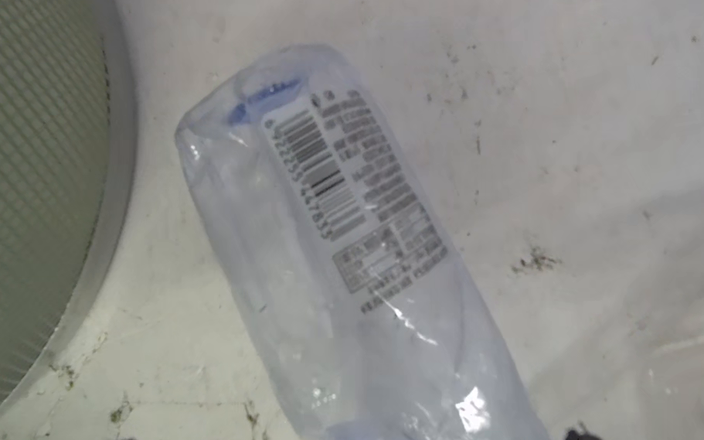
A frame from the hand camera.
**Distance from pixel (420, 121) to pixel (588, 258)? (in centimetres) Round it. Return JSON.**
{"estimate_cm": 6}

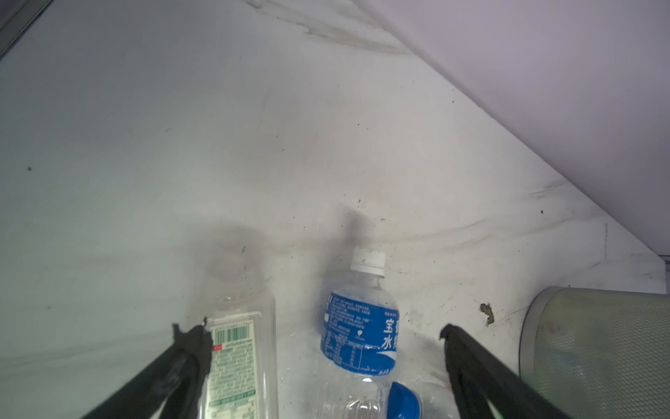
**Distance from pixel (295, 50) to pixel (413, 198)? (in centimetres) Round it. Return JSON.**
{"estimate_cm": 21}

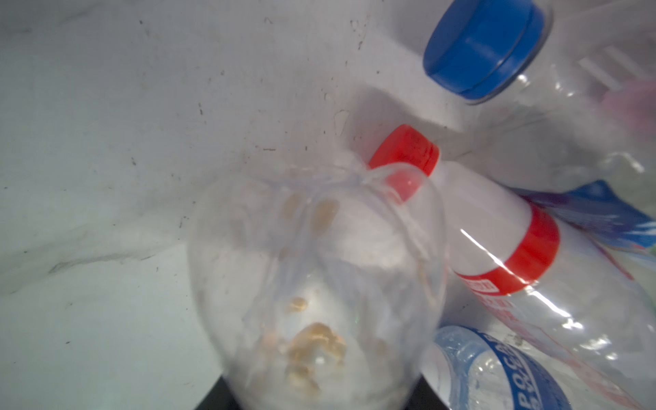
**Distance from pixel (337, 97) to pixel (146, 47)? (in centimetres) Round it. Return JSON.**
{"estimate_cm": 8}

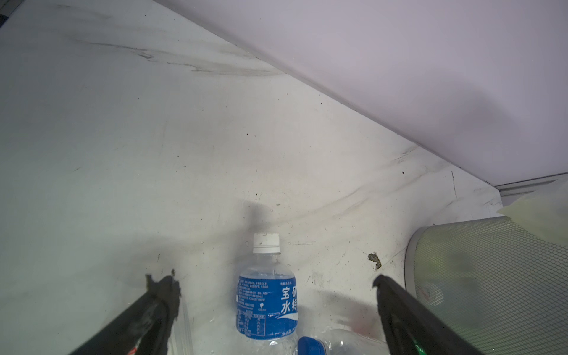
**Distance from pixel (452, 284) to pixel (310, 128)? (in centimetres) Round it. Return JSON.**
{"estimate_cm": 32}

